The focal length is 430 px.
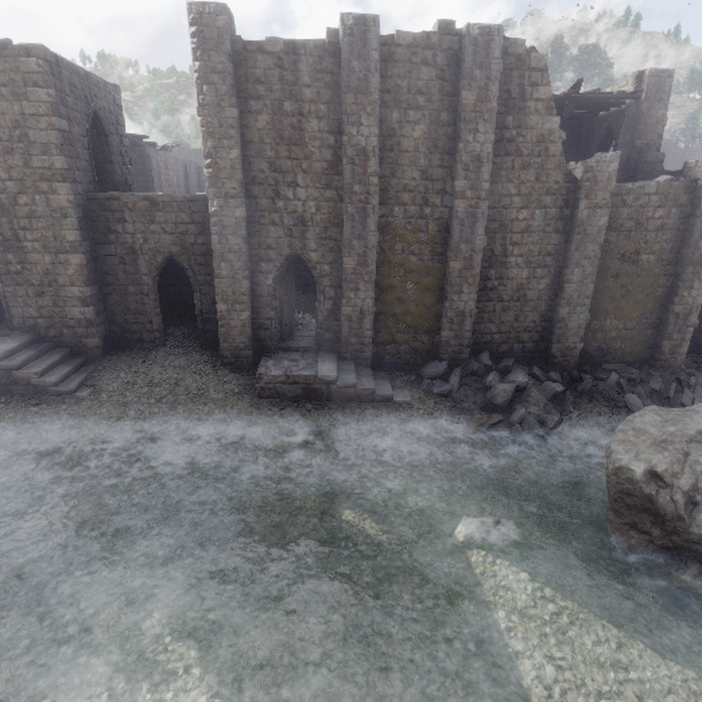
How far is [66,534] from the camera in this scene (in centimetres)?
1101

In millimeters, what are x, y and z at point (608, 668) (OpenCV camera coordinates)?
(5183, 6385, 8616)

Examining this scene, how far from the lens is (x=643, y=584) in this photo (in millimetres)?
10566

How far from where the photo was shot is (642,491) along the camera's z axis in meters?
10.4

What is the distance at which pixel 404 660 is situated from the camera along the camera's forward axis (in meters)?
8.59

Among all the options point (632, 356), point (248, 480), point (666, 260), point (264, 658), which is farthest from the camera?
point (632, 356)

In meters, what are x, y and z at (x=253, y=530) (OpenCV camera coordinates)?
(-2.52, 4.69, 11.44)

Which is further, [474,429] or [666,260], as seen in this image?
[666,260]

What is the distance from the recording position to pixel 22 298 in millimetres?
16783

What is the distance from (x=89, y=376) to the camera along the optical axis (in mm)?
16786

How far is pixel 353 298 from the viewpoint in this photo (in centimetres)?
1744

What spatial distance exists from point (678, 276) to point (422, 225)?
1126 centimetres

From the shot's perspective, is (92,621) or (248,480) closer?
(92,621)

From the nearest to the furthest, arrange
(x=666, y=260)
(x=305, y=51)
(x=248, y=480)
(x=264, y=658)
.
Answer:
1. (x=264, y=658)
2. (x=248, y=480)
3. (x=305, y=51)
4. (x=666, y=260)

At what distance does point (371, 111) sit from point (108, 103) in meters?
11.8

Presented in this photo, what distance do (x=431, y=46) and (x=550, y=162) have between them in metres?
6.13

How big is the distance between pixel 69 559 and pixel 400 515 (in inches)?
324

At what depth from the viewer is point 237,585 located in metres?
9.96

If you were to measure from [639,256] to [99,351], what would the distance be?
74.5 feet

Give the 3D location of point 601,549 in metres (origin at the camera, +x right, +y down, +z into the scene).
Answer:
(6.79, 5.35, 11.55)

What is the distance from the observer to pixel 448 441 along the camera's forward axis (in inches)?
610

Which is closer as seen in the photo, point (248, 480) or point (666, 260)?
point (248, 480)

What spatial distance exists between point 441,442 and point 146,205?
14478mm
